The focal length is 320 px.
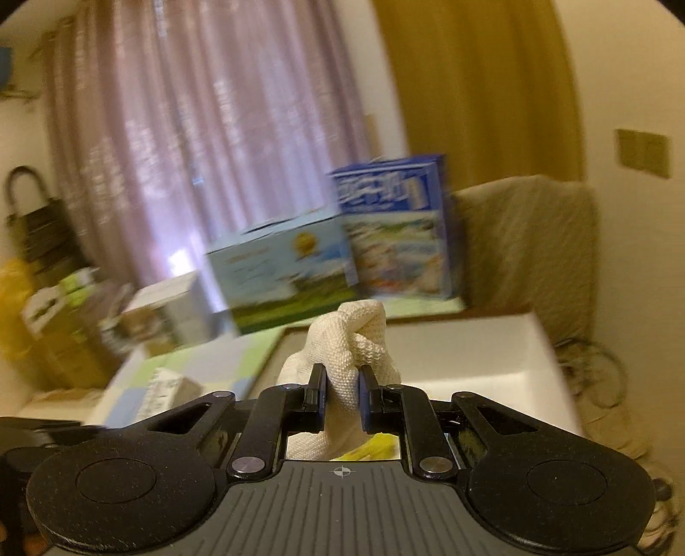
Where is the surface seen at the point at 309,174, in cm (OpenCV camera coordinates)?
(-14.8, -58.3, 144.6)

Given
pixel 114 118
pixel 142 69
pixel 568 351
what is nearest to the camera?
pixel 568 351

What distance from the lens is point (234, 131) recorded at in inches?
52.73

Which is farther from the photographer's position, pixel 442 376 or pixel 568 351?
pixel 568 351

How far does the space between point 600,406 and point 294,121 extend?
1595mm

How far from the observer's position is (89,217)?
1484 mm

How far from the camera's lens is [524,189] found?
0.628 metres

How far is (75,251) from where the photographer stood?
1.538 metres

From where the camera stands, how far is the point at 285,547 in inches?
1.46

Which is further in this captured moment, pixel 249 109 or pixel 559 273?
pixel 249 109

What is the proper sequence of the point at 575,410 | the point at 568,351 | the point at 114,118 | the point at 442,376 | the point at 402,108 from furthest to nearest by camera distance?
the point at 114,118 > the point at 568,351 > the point at 402,108 > the point at 442,376 > the point at 575,410

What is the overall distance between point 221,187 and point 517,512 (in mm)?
1661

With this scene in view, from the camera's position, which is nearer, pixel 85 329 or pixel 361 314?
pixel 361 314

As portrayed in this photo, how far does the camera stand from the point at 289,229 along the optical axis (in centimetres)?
59.9

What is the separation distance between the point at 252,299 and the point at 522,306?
0.505m

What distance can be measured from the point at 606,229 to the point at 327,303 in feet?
2.461

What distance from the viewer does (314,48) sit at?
3.716ft

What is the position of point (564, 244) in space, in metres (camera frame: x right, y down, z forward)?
(0.570, -0.133, 0.666)

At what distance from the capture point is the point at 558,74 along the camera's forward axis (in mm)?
516

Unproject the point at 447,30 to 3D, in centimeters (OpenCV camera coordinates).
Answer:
(23.5, -59.0, 49.7)

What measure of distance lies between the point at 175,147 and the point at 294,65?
70.4 centimetres

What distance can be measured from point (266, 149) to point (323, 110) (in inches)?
13.13

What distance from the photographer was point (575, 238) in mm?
656
